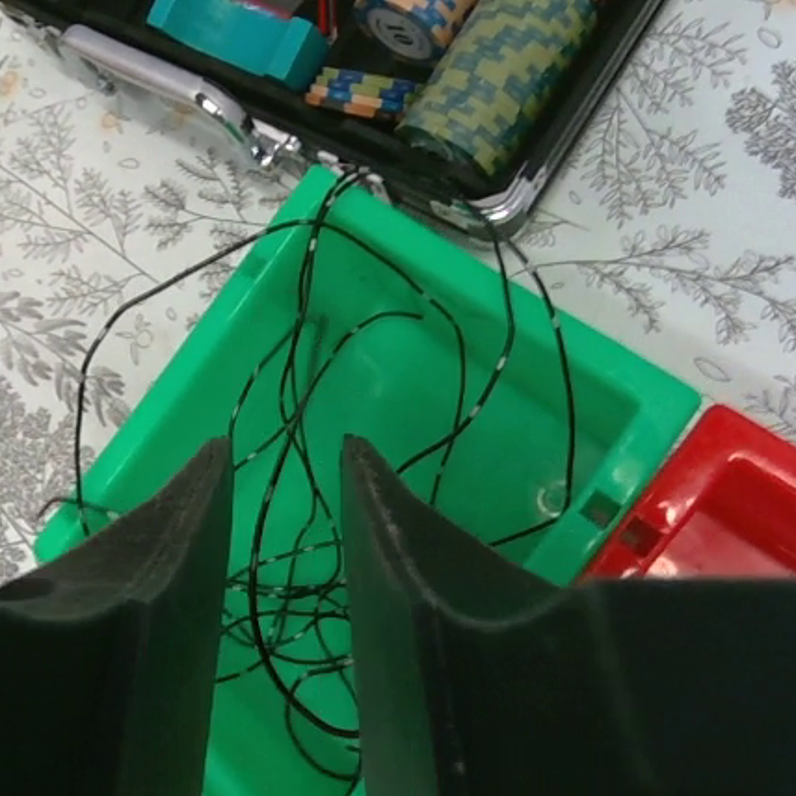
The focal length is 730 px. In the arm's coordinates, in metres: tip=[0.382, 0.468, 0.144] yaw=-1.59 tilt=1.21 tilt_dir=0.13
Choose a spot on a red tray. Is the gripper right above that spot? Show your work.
Red tray: at (741, 506)
Spot straight below the gripper: (416, 512)
Error right in the picture ≈ 0.092 m
Error up in the picture ≈ -0.007 m
Picture right, in the arm's axes = (cos(yaw), sin(yaw)) = (cos(-1.59), sin(-1.59)) = (-0.019, -1.000)
Picture up, in the arm's axes = (-sin(yaw), cos(yaw)) = (1.000, -0.019)
Move = error right × picture right + error up × picture up = 0.092 × (-0.019, -1.000) + (-0.007) × (1.000, -0.019) = (-0.009, -0.092) m
New position = tip + move = (0.382, 0.468) + (-0.009, -0.092) = (0.373, 0.376) m
Distance to move = √((-0.009)² + (-0.092)²) = 0.092 m
Lined up (within 0.02 m)? 0.092 ≥ 0.02, so no
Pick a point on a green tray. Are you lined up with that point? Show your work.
Green tray: at (389, 391)
Spot straight below the gripper: (416, 512)
Error right in the picture ≈ -0.006 m
Error up in the picture ≈ 0.043 m
Picture right, in the arm's axes = (cos(yaw), sin(yaw)) = (cos(-1.59), sin(-1.59)) = (-0.019, -1.000)
Picture up, in the arm's axes = (-sin(yaw), cos(yaw)) = (1.000, -0.019)
Move = error right × picture right + error up × picture up = -0.006 × (-0.019, -1.000) + 0.043 × (1.000, -0.019) = (0.043, 0.005) m
New position = tip + move = (0.382, 0.468) + (0.043, 0.005) = (0.425, 0.473) m
Distance to move = √(0.043² + 0.005²) = 0.043 m
Lined up (within 0.02 m)? 0.043 ≥ 0.02, so no
